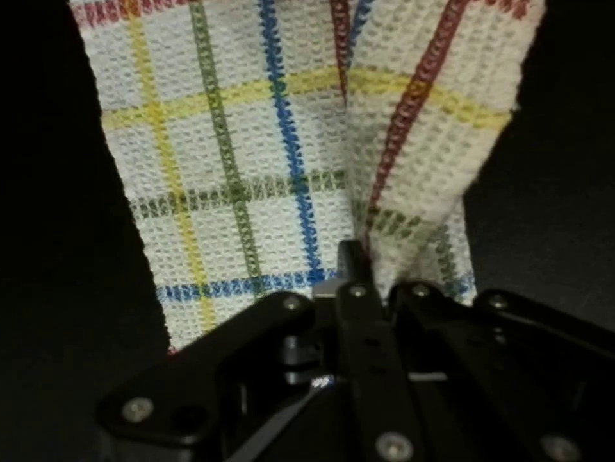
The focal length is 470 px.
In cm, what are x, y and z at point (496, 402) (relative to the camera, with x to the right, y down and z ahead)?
(3.3, 3.0, 8.3)

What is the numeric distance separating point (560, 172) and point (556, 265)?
0.041m

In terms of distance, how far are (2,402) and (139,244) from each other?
0.149 metres

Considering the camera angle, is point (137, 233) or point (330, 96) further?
point (137, 233)

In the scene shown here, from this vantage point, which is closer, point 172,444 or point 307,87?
point 172,444

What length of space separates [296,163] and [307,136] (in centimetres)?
1.3

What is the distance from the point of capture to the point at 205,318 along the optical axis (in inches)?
8.91

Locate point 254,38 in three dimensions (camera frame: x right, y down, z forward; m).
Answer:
(-0.022, -0.079, 0.193)

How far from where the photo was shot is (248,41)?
0.636 ft

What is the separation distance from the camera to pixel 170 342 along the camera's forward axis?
234 mm

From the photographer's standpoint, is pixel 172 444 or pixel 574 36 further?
pixel 574 36

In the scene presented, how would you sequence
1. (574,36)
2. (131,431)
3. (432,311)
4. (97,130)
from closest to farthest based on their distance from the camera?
(131,431) → (432,311) → (574,36) → (97,130)

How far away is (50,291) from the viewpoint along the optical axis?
0.833ft

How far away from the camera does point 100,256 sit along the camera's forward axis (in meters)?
0.243

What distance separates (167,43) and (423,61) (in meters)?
0.111

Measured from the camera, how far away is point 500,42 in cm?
15.5

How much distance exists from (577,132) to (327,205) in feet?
0.344

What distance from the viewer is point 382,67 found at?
15.7 centimetres

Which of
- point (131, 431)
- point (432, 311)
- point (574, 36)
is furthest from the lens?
point (574, 36)

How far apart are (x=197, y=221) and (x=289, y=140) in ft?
0.189

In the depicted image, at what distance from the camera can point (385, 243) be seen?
16.1 centimetres

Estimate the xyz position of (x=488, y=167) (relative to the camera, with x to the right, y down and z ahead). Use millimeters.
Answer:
(77, -27, 206)

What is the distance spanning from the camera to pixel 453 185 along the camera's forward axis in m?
0.158
